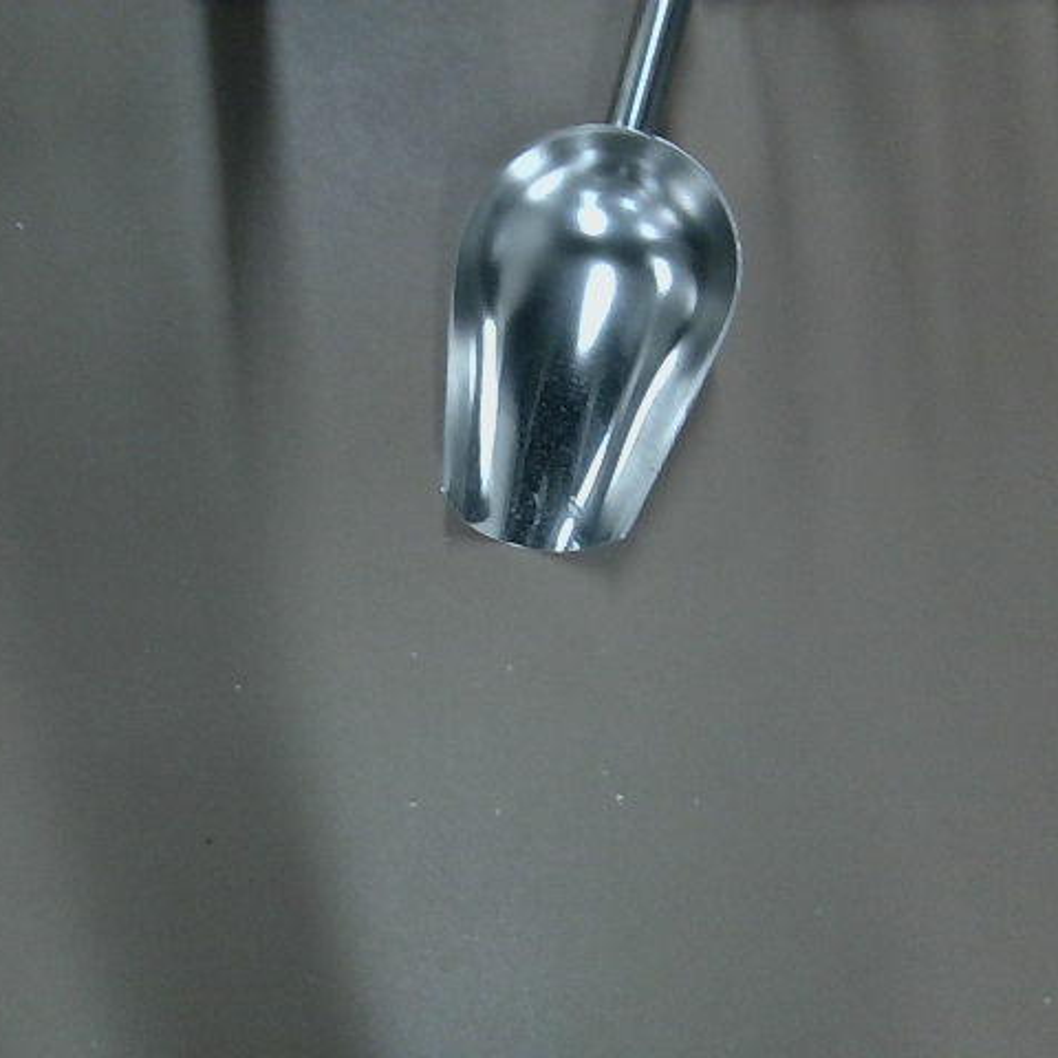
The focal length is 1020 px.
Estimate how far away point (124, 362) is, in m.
0.381
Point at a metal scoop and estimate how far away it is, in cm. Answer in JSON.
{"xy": [602, 258], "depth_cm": 36.2}
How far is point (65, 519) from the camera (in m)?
0.380
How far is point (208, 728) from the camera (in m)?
0.382
